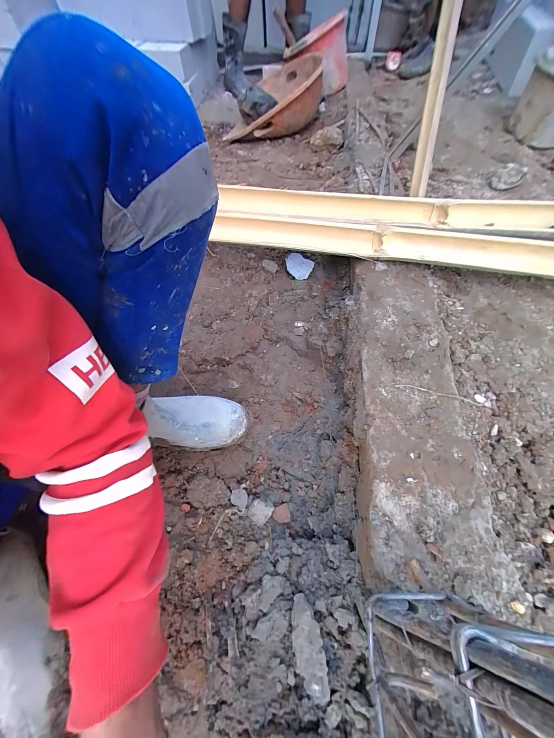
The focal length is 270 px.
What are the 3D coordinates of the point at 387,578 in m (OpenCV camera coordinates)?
(0.131, 0.249, 0.319)

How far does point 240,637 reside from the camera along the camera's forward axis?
36.7cm

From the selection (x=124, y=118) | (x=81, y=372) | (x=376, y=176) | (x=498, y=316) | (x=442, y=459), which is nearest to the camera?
(x=124, y=118)

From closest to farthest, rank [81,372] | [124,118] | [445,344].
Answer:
1. [124,118]
2. [81,372]
3. [445,344]

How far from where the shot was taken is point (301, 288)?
683mm

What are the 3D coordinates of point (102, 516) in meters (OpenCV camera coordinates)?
(-0.139, 0.118, 0.215)

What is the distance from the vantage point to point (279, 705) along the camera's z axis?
32.9 centimetres

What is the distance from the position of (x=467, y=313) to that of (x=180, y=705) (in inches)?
30.05

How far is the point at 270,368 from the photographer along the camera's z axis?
576 millimetres

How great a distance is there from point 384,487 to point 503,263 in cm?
49.3

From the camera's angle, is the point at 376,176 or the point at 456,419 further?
the point at 376,176

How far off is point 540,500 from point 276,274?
65.9cm

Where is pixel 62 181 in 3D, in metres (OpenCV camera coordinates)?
(-0.124, -0.109, 0.156)

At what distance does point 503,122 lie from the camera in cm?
96.6

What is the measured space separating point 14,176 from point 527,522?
603 mm

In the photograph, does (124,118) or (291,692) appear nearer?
(124,118)

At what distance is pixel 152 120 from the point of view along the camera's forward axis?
0.514 feet

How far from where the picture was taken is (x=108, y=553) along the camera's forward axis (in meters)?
0.210

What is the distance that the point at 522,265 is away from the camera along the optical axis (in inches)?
20.31

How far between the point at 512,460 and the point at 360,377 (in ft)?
0.773

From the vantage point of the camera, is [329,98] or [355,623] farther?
[329,98]

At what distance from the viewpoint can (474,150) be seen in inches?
34.28

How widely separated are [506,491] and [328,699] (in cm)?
33.8
